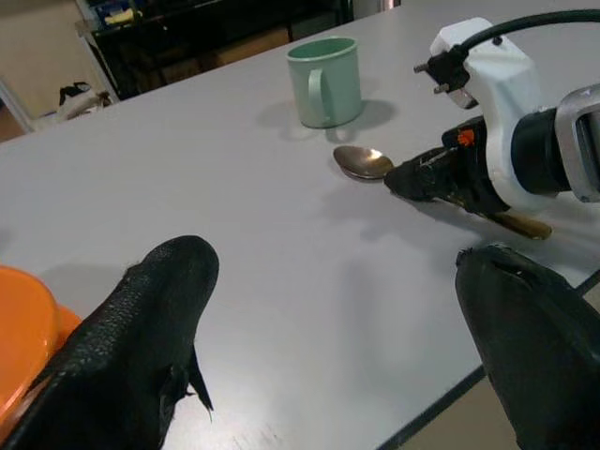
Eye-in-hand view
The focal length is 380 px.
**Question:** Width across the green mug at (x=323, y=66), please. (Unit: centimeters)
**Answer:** 7.2 centimeters

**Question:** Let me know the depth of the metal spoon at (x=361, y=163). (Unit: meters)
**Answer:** 0.358 meters

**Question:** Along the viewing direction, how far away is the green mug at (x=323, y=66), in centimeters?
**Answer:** 39.2 centimeters

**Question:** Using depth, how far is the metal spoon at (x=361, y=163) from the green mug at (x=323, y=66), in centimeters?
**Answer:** 11.6 centimeters

